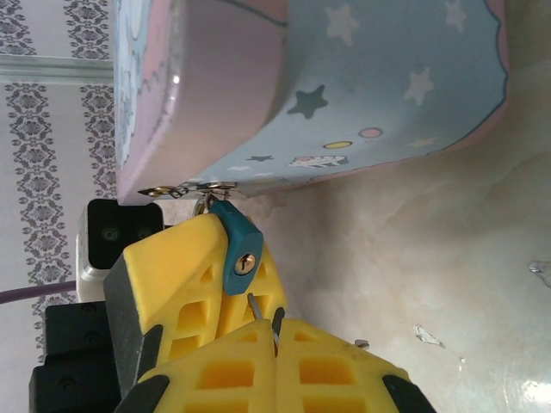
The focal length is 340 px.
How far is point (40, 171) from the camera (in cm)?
67.1
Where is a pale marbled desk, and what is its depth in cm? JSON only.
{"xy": [413, 258], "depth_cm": 12.3}
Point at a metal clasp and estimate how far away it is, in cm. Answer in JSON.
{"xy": [191, 189], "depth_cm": 12.4}
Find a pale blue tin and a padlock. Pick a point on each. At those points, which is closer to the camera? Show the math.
Pale blue tin: at (387, 95), depth ≈ 6.2 cm
Padlock: at (234, 243), depth ≈ 10.8 cm
Depths: 6.2 < 10.8
Closer to the camera: pale blue tin
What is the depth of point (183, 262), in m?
0.107
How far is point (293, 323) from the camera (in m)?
0.087
